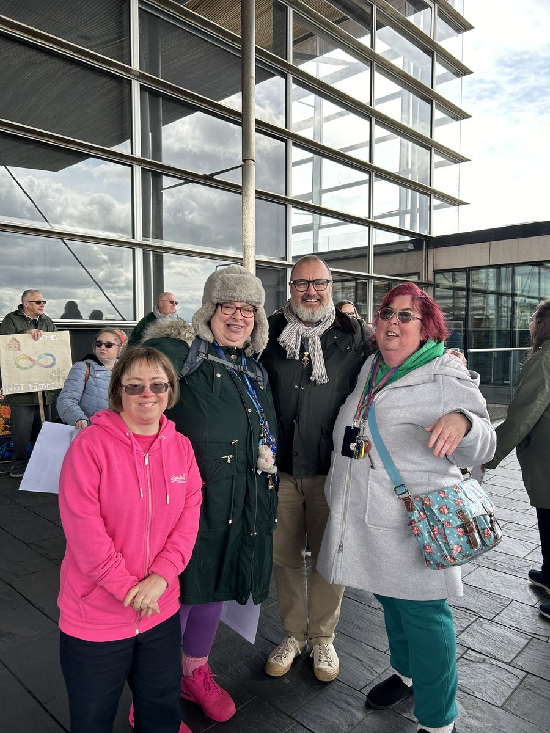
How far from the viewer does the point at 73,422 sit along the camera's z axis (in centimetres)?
431

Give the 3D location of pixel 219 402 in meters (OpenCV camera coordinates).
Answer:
(-0.24, 0.15, 2.15)

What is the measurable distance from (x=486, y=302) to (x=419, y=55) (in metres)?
7.00

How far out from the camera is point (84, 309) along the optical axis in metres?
7.41

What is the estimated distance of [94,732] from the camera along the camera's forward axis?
1720mm

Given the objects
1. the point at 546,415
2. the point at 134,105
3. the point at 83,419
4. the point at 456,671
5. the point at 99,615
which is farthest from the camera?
the point at 134,105

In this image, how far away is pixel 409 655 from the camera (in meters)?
2.21

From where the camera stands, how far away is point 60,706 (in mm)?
2289

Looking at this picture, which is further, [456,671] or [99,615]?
[456,671]

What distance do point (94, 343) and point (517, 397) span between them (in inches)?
140

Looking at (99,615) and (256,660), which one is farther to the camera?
(256,660)

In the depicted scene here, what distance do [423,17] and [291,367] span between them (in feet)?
50.1

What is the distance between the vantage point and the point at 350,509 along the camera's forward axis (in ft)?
7.22

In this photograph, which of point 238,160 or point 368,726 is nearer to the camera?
point 368,726

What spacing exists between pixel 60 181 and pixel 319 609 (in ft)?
22.7

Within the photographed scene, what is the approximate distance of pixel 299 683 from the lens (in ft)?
8.22

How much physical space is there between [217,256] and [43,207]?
300cm

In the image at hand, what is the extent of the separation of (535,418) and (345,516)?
1646 millimetres

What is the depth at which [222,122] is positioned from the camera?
360 inches

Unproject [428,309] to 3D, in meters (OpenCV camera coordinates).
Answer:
(0.68, -0.25, 2.21)

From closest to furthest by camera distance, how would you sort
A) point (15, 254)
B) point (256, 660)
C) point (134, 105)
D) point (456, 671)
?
point (456, 671) → point (256, 660) → point (15, 254) → point (134, 105)

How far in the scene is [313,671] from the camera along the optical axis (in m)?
2.58

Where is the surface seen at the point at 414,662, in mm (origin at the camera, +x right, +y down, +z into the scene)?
(574, 1223, 2070)
